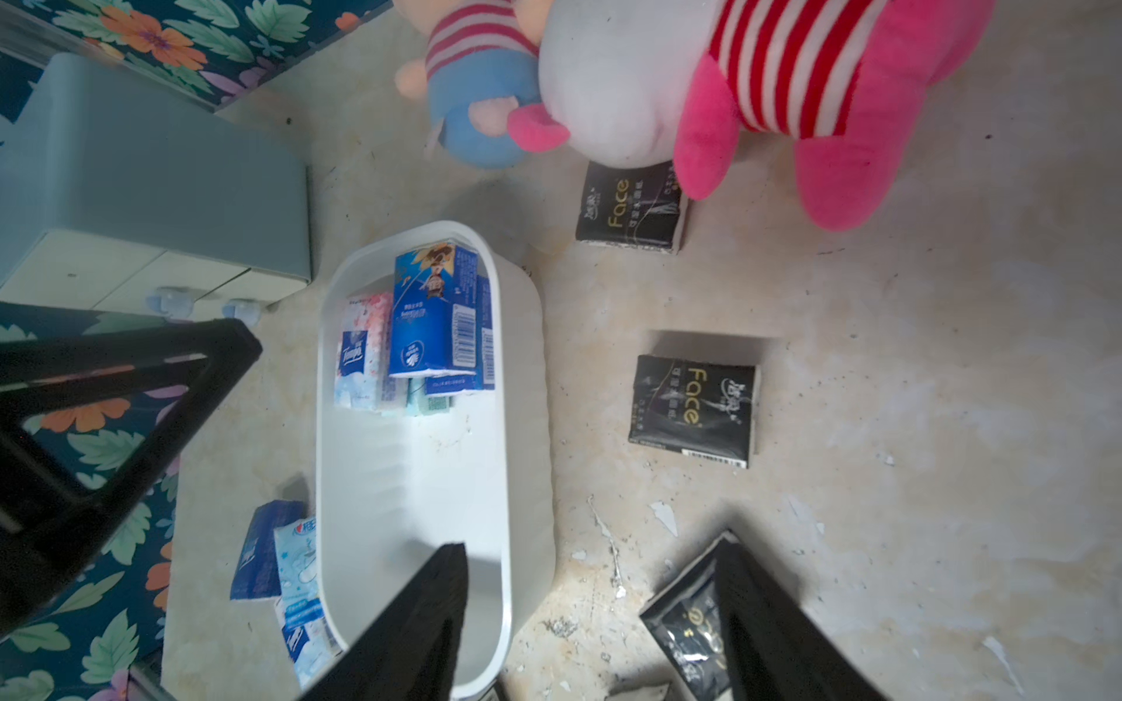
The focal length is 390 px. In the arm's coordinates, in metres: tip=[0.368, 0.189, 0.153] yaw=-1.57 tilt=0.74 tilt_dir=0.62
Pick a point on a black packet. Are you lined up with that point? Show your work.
Black packet: at (684, 619)
Going straight down, the gripper lands at: (693, 473)
Error right in the picture ≈ -0.002 m
Error up in the picture ≈ -0.063 m
Picture right, in the arm's axes = (cos(yaw), sin(yaw)) = (cos(-1.57), sin(-1.57)) = (0.001, -1.000)
Picture up, in the arm's axes = (-sin(yaw), cos(yaw)) = (1.000, 0.001)
Move = error right · picture right + error up · picture up = -0.002 · (0.001, -1.000) + (-0.063) · (1.000, 0.001) = (-0.063, 0.002) m
Target = tip + move = (0.368, 0.189) + (-0.063, 0.002) = (0.305, 0.191) m
Length of the move = √((-0.063)² + 0.002²) = 0.063 m
Lined up (within 0.02 m)? 0.063 ≥ 0.02, so no
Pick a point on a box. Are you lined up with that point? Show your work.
Box: at (529, 365)
Going straight down, the gripper lands at: (693, 473)
Error right in the picture ≈ -0.090 m
Error up in the picture ≈ 0.056 m
Picture right, in the arm's axes = (cos(yaw), sin(yaw)) = (cos(-1.57), sin(-1.57)) = (0.001, -1.000)
Picture up, in the arm's axes = (-sin(yaw), cos(yaw)) = (1.000, 0.001)
Move = error right · picture right + error up · picture up = -0.090 · (0.001, -1.000) + 0.056 · (1.000, 0.001) = (0.056, 0.090) m
Target = tip + move = (0.368, 0.189) + (0.056, 0.090) = (0.424, 0.279) m
Length of the move = √(0.056² + 0.090²) = 0.106 m
Lined up (within 0.02 m)? 0.106 ≥ 0.02, so no
